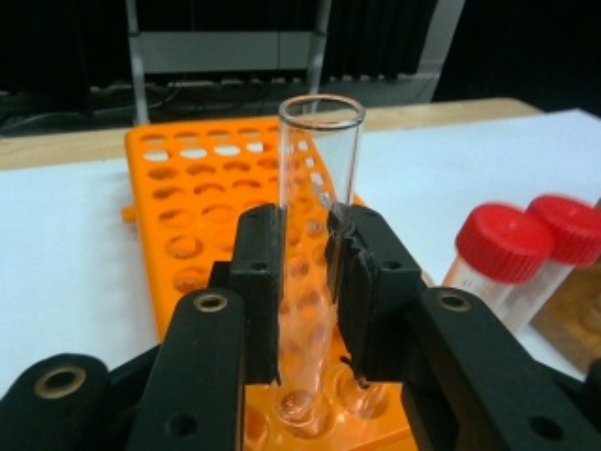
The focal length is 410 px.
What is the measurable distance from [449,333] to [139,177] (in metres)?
0.21

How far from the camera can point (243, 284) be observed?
76 millimetres

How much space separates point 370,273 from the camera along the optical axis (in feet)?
0.25

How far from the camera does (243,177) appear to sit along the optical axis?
0.801ft

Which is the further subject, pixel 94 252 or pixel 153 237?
pixel 94 252

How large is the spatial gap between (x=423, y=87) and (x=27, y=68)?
2.06 meters

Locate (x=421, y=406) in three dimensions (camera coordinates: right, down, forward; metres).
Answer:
(0.021, 0.032, 0.073)

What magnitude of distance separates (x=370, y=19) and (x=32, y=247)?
2.34m

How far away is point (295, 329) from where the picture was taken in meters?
0.09

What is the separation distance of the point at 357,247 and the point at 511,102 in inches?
25.87

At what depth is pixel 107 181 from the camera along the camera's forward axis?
0.30 metres

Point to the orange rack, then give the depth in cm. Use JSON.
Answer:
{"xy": [200, 188], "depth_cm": 23.2}

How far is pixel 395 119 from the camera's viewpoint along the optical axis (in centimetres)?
52.4

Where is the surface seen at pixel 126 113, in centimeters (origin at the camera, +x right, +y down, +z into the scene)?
(-78.5, -50.4, 178.1)

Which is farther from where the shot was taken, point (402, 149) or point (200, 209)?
point (402, 149)

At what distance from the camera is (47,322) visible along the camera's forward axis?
0.20 metres

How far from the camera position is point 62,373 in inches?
2.26
